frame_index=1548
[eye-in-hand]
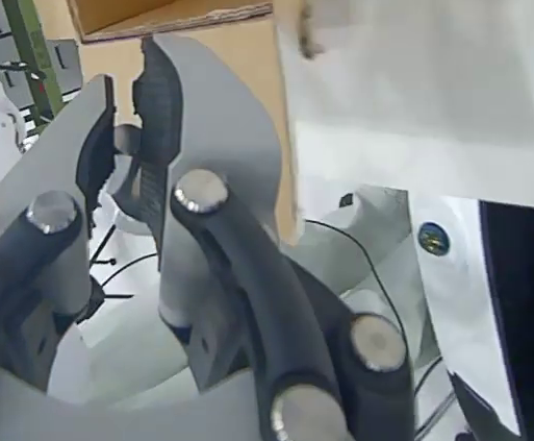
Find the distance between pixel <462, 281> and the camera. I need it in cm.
81.9 centimetres
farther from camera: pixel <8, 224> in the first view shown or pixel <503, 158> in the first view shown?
pixel <503, 158> in the first view shown
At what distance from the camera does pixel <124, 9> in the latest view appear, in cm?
47.2 centimetres
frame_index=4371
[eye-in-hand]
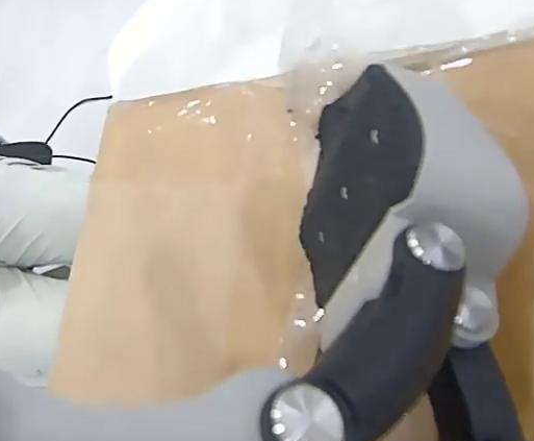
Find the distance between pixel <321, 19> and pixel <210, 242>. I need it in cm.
25.8 centimetres
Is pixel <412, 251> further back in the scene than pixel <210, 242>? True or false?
false
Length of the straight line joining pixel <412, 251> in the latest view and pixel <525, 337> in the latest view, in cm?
3.3 centimetres
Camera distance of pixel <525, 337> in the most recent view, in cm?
10.1 centimetres
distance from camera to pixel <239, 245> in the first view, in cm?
8.1 centimetres
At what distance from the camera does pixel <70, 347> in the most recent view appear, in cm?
18.9 centimetres
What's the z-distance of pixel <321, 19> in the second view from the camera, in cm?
35.4 centimetres
